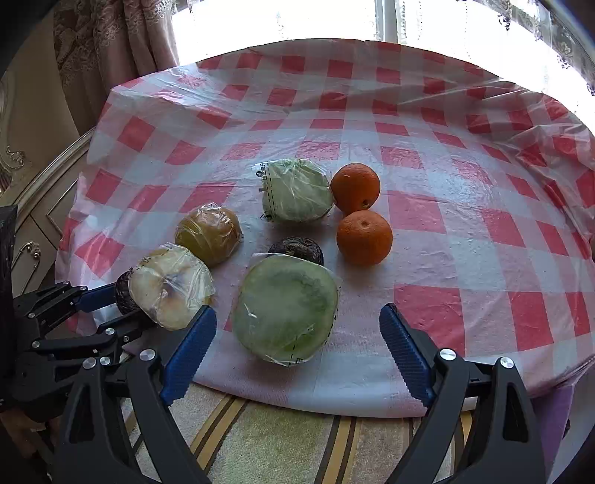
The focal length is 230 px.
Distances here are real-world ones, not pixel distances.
Input: How far is the spot at pixel <393, 311> from the spot at pixel <322, 159>? A rough figure will do. Say it as you would aloud.
Output: Nine inches.
Input: camera to the spot at pixel <494, 264> distance pls
A rough figure will do. Say it as you would aloud.
Output: Six inches.
Input: Please report how much more distance separates the camera from the spot at pixel <470, 109> than from the spot at pixel <393, 311>. A rough figure will do. Say it as you would aloud.
Output: Nine inches.
Input: Please tell me whether the spot at pixel <322, 159> or the spot at pixel <294, 375> is farther from the camera.
Output: The spot at pixel <322, 159>.
Input: does the spot at pixel <238, 336> sit closer to the lens than the spot at pixel <415, 230> does
Output: Yes.
Input: I'd like to know the distance between the spot at pixel <415, 230> and the spot at pixel <238, 336>. A rough figure will do. Say it as you would aloud.
Output: Seven inches.
Input: how far is the spot at pixel <494, 264> from the spot at pixel <470, 109> in real life
A rough figure will do. Say it as you would aloud.
Output: Seventeen inches.
